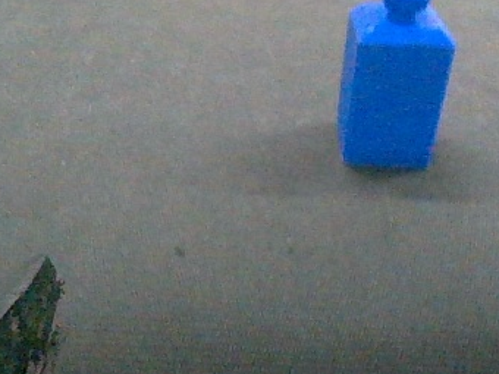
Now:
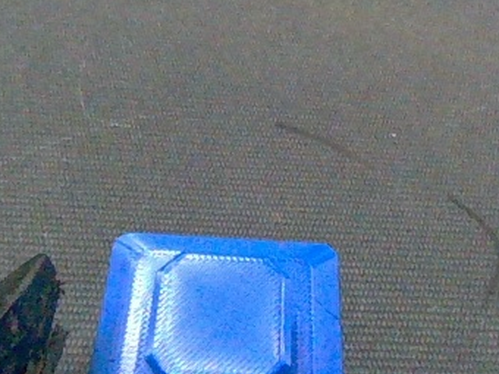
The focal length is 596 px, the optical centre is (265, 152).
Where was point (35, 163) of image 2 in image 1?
[264, 72]
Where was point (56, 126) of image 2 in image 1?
[269, 63]
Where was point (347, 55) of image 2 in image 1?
hidden
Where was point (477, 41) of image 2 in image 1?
[483, 40]
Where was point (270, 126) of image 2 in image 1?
hidden
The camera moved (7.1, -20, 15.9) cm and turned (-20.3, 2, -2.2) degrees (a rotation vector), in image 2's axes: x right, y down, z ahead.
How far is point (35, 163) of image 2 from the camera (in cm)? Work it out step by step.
Match in image 1: (264, 72)
Lens distortion: small
Without the rotation = (264, 72) rotated by (20.3, -2, 2.2) degrees = (249, -165)
Parallax in y = -165 - 163 = -328 px
Pixels from centre = -165 - 152 = -317 px
Depth = (focal length · move down - pixels from centre · move ahead) / parallax = (596 · (-20) - (-317) · 15.9) / (-328) = (-11920 - (-5040.3)) / (-328) = -6879.7 / (-328) = 21.0 cm
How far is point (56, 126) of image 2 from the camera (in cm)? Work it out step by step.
Match in image 1: (269, 63)
Lens distortion: small
Without the rotation = (269, 63) rotated by (20.3, -2, 2.2) degrees = (255, -176)
Parallax in y = -176 - 126 = -302 px
Pixels from centre = -176 - 152 = -328 px
Depth = (focal length · move down - pixels from centre · move ahead) / parallax = (596 · (-20) - (-328) · 15.9) / (-302) = (-11920 - (-5215.2)) / (-302) = -6704.8 / (-302) = 22.2 cm
